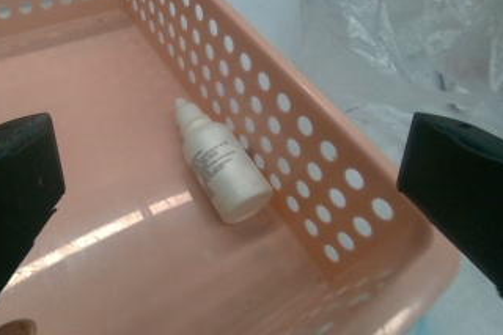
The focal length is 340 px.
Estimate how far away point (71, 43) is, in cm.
26.1
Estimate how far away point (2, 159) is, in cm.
6.5
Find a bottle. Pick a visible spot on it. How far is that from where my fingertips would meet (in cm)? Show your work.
Where the fingertips would meet: at (229, 131), depth ≈ 10.8 cm
Bottle: at (222, 164), depth ≈ 17.7 cm
Ahead = object depth − fingertip depth = 17.7 − 10.8 = 6.9 cm
Right of the fingertips ≈ 0.0 cm
Down from the fingertips ≈ 1.4 cm
Straight-line distance = √(ahead² + right² + down²) = √(6.9² + 0.0² + 1.4²) = 7.0 cm
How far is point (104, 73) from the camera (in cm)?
24.7
